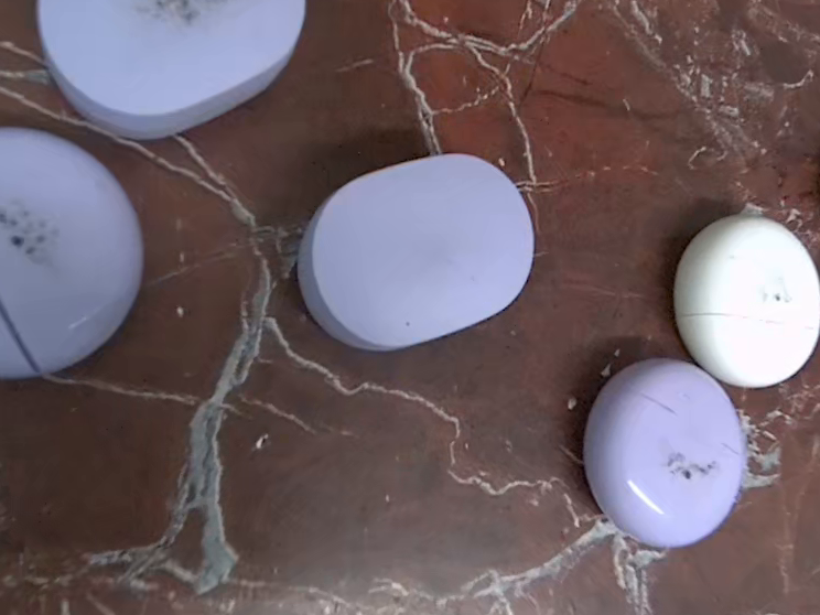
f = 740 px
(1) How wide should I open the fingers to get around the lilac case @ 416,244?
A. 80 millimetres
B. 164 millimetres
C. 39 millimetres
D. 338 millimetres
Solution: C
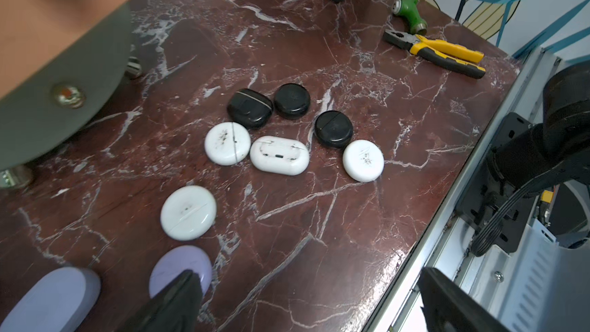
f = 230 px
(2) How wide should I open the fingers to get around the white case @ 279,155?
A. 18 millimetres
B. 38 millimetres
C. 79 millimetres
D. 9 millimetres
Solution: B
